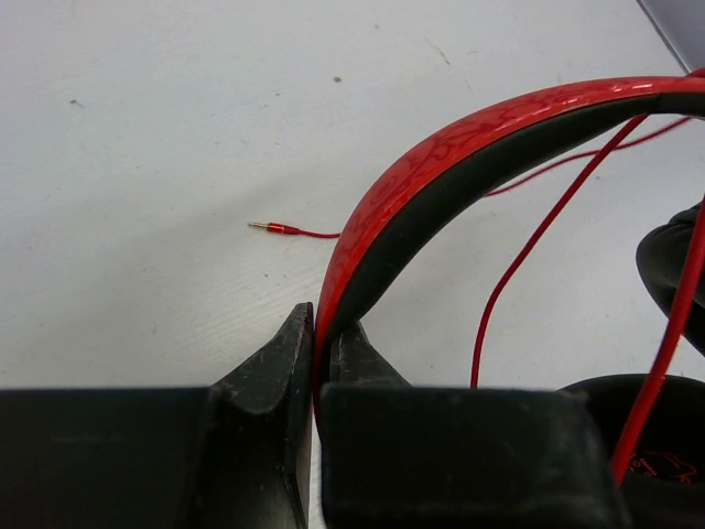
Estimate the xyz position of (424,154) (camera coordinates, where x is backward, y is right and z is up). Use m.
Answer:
(-0.107, 0.020, 0.028)

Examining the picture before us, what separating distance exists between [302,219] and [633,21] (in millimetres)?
455

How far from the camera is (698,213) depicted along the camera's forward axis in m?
0.13

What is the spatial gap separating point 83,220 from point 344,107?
0.22 m

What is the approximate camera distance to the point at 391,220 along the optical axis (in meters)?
0.10

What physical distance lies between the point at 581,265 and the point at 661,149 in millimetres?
177

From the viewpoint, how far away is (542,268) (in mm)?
379

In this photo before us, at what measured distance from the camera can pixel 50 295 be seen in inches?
11.23

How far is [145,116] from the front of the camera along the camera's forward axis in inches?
12.89

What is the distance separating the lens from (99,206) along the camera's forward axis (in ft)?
1.00

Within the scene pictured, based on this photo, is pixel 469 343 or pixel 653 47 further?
pixel 653 47

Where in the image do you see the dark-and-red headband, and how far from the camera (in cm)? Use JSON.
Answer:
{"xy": [441, 182], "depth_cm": 10.1}

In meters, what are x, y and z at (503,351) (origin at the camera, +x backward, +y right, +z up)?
(-0.353, 0.131, -0.067)

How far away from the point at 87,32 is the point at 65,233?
0.16m

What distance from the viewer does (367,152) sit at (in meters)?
0.36

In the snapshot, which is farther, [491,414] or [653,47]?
[653,47]

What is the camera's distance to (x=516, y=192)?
0.39 meters

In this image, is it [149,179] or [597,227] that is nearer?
[149,179]
